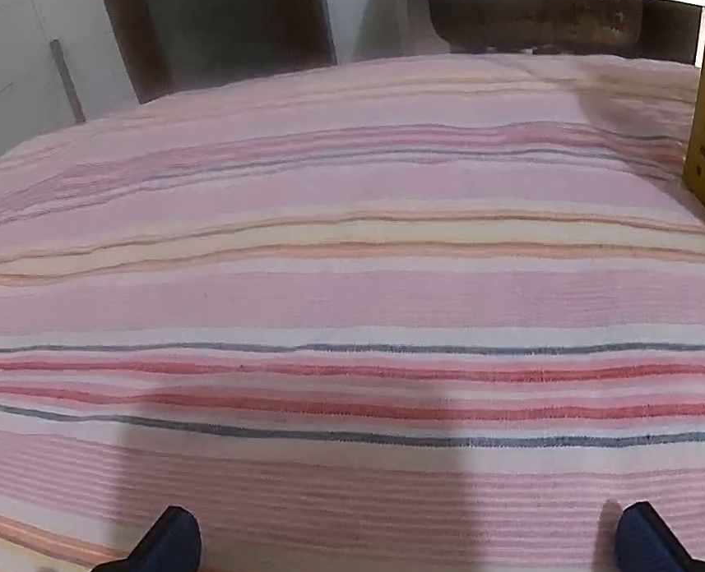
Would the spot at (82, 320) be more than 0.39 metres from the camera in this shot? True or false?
false

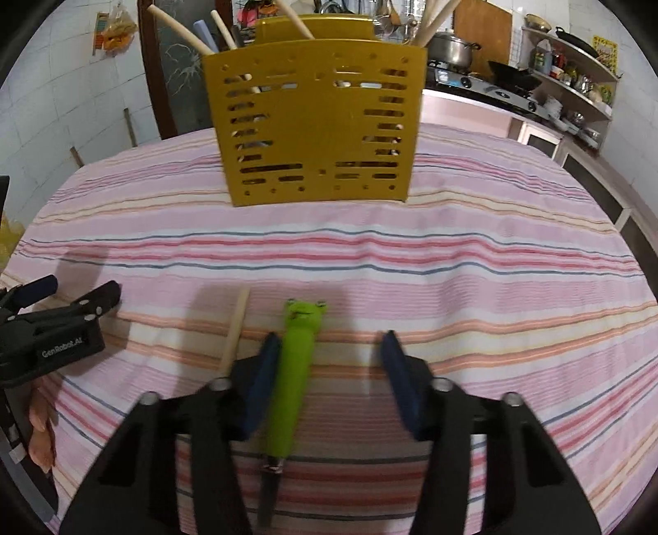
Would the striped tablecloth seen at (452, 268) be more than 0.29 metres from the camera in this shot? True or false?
false

